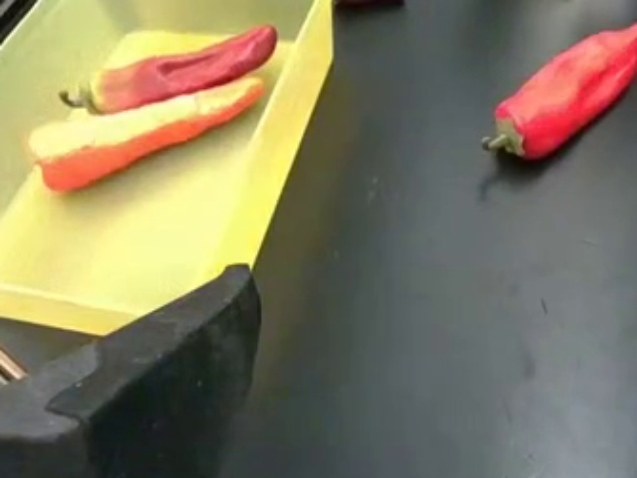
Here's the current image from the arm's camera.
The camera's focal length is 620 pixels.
* **side offset the dark red pepper:** Left 0.163 m.
* **jaw tip to the carrot distance:** 0.322 m.
